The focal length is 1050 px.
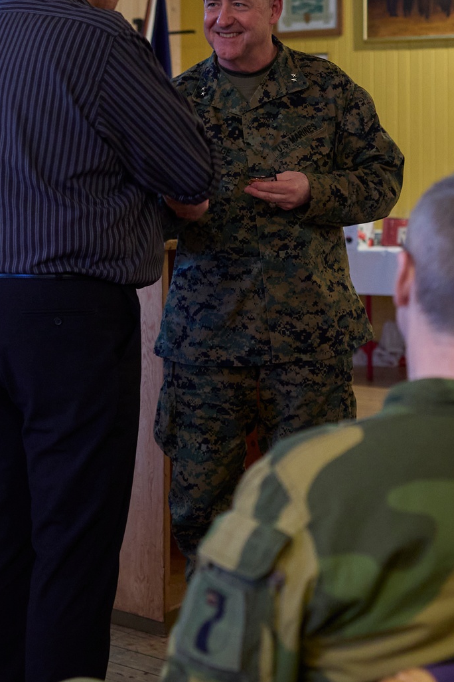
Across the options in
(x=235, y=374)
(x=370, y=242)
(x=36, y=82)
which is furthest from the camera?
(x=370, y=242)

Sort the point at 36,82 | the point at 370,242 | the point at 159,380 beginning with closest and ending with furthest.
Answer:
the point at 36,82, the point at 159,380, the point at 370,242

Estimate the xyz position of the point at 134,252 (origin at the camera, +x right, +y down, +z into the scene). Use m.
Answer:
(-0.17, -0.16, 1.89)

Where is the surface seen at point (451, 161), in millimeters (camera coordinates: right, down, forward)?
(1528, -1225, 7152)

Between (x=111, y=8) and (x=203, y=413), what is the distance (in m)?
0.89

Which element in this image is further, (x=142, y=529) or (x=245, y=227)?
(x=142, y=529)

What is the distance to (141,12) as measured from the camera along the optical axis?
7161 mm

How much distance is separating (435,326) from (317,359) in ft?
4.31

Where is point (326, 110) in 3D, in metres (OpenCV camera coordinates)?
(0.23, -0.52, 2.38)

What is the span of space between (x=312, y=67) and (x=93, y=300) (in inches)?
36.0

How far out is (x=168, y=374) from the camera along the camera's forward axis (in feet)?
7.88

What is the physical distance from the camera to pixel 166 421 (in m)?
2.38

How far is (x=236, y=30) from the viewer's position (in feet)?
7.52

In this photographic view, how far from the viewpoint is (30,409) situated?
6.04 feet

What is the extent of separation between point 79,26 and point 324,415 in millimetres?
1033

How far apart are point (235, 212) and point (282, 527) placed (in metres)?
1.46

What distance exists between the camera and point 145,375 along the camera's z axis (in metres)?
2.88

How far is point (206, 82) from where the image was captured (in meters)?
2.42

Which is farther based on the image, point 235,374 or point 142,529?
point 142,529

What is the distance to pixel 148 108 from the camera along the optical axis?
180 centimetres

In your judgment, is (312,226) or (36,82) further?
(312,226)

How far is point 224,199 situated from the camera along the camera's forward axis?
233 centimetres

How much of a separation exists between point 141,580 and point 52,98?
1567 mm
